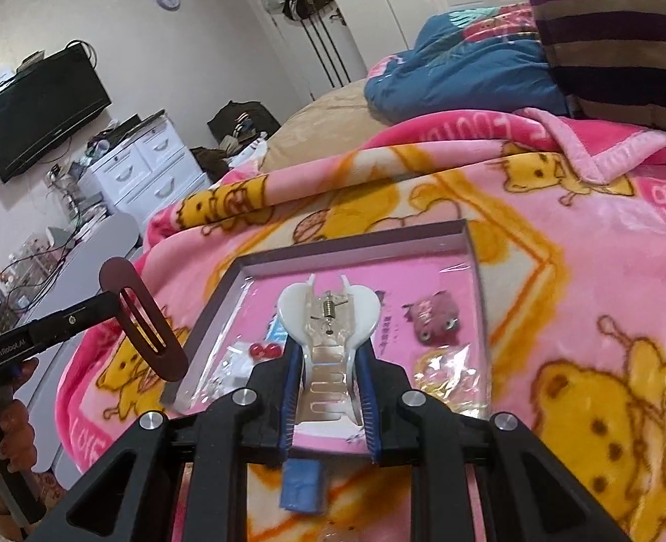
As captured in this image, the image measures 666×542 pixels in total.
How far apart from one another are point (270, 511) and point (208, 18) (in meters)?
3.058

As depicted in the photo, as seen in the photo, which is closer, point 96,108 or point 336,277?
point 336,277

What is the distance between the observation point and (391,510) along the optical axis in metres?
0.163

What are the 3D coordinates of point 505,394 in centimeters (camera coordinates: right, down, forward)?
(13.1, 9.5, 19.4)

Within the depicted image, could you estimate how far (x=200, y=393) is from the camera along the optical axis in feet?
0.997

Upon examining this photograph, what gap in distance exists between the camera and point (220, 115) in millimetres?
1981

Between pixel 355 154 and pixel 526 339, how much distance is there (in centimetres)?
36.0

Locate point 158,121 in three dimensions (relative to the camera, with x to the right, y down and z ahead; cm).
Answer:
(-91.0, -77.4, 127.7)

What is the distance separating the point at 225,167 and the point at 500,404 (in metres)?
1.680

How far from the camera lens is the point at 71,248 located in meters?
1.027

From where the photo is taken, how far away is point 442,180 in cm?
40.3

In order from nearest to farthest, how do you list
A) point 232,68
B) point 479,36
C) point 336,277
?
1. point 336,277
2. point 479,36
3. point 232,68

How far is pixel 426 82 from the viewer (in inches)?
19.48

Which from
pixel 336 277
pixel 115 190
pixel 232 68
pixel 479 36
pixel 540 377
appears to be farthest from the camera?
pixel 232 68

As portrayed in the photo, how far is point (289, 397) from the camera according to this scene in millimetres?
81

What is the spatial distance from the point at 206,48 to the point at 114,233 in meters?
1.843

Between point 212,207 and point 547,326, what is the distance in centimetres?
53.7

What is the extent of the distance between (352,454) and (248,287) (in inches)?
11.37

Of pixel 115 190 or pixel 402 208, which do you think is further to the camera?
pixel 115 190

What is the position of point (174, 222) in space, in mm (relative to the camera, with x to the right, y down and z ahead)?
(-318, -96, 552)

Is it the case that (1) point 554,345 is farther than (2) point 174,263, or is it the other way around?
(2) point 174,263

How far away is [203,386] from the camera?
0.310 meters

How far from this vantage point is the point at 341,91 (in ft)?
4.439
